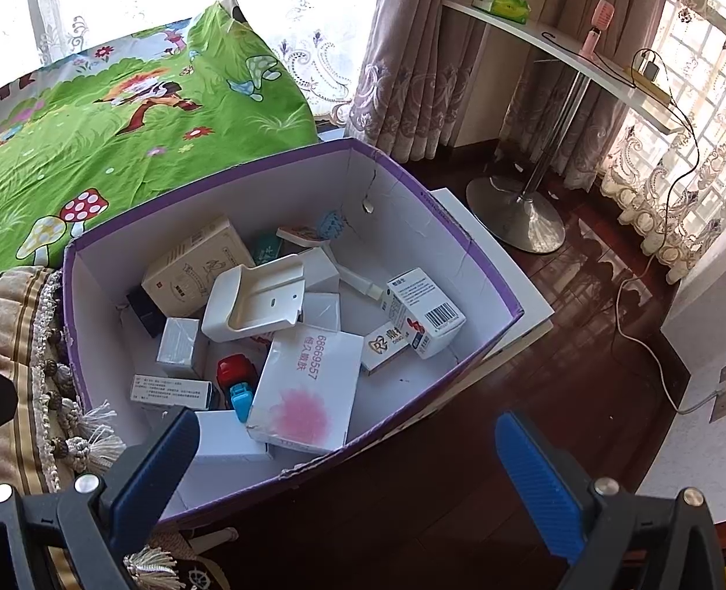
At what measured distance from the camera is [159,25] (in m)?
0.529

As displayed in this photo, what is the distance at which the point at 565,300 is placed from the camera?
1092 mm

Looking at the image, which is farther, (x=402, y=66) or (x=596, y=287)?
(x=596, y=287)

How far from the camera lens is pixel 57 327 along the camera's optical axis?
186mm

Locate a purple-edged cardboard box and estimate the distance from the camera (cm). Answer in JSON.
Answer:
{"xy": [464, 238], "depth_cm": 28.1}

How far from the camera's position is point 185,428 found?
91mm

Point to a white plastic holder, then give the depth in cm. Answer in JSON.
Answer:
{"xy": [255, 305], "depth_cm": 27.9}

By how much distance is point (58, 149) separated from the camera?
0.320 metres

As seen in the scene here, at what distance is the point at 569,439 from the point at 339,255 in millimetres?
850

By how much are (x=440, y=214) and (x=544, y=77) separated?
1.396 meters

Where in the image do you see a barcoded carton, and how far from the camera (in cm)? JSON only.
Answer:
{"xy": [428, 310], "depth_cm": 30.4}

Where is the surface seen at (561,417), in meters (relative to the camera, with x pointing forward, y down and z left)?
(0.850, 0.336, -0.558)

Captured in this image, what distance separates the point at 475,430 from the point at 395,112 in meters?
0.947

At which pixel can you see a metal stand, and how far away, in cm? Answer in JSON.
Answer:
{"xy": [536, 220], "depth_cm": 124.4}

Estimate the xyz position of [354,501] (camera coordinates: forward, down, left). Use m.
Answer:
(0.691, 0.451, 0.014)

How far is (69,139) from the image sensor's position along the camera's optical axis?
1.089 ft

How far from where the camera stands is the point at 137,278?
30.9 centimetres

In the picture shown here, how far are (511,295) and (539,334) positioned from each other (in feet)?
0.605

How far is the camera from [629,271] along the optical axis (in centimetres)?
123.2

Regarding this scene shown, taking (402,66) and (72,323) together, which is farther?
(402,66)

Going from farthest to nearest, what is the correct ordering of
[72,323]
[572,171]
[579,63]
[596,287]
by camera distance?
[572,171]
[596,287]
[579,63]
[72,323]
